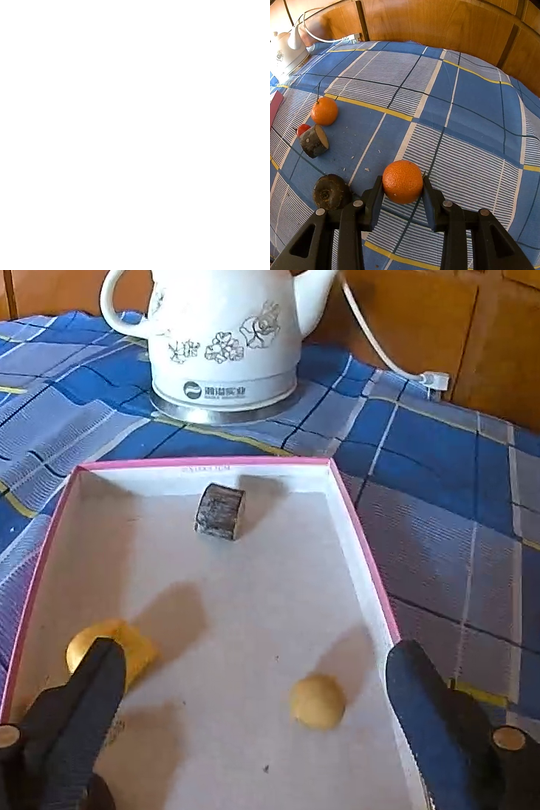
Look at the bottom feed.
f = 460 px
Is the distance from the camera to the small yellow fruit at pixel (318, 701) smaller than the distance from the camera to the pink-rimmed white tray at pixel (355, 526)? Yes
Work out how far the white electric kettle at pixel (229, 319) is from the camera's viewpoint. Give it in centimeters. About 34.0 centimeters
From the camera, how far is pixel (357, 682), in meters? About 0.223 meters
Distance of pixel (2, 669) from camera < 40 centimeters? Yes
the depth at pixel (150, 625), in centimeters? About 24.0 centimeters
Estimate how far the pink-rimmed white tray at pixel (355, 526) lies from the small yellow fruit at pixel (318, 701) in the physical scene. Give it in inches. About 4.5 inches
